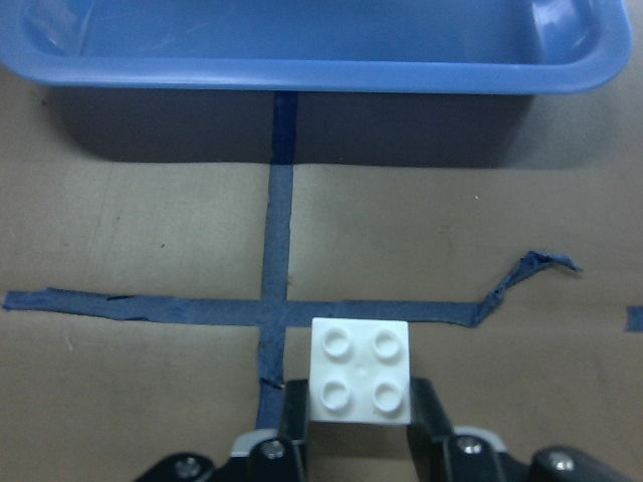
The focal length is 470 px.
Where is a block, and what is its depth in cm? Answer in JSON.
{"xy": [358, 381], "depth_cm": 14.2}
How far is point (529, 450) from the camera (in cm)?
16.1
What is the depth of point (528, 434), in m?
0.16
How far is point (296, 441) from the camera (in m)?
0.11
